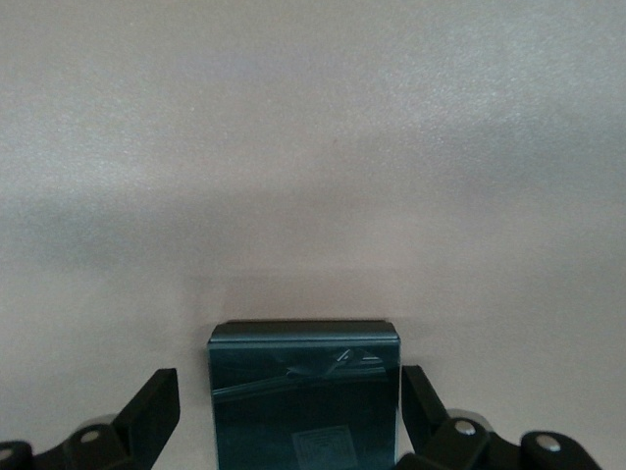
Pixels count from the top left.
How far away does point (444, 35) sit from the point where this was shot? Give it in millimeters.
132
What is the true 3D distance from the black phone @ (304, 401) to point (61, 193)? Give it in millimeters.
119
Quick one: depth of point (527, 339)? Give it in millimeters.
151
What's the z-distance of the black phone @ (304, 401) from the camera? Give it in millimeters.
137
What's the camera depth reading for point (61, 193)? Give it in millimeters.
142
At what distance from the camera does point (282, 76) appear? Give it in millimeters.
134
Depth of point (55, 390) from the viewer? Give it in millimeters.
155
